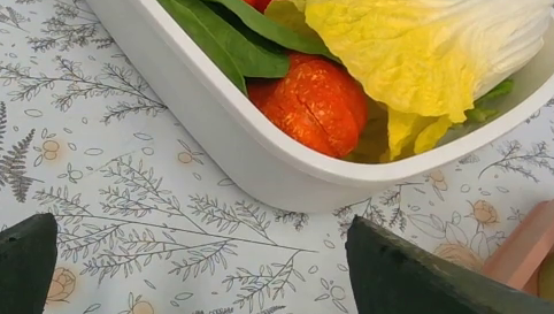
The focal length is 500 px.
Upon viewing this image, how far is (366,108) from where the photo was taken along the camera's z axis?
0.852ft

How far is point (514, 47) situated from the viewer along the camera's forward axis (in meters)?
0.328

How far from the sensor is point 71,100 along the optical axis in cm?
29.2

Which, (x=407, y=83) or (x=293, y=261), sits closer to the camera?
(x=407, y=83)

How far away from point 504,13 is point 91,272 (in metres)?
0.280

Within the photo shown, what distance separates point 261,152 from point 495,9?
0.590 ft

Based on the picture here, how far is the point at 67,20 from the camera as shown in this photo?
332 mm

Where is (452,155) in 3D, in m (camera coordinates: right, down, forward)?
(0.081, 0.000, 0.248)

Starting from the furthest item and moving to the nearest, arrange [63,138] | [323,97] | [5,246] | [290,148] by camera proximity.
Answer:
[63,138] → [323,97] → [290,148] → [5,246]

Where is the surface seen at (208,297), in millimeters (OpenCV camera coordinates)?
(-35, 72, 249)

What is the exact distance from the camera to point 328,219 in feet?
0.993

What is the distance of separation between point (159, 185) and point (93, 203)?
39 mm

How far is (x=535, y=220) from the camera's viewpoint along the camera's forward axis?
1.106ft

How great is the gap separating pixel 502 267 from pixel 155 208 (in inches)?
7.72

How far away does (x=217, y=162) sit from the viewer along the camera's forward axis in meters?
0.284

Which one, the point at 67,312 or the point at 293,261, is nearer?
the point at 67,312

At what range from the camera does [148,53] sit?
281 mm

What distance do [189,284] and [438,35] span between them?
0.625ft

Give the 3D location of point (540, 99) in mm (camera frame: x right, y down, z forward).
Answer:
(146, -32, 301)

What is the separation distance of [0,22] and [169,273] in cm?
21.0

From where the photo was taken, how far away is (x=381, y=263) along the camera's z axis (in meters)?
0.123

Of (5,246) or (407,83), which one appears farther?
(407,83)

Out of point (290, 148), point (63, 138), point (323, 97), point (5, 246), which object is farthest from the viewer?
point (63, 138)
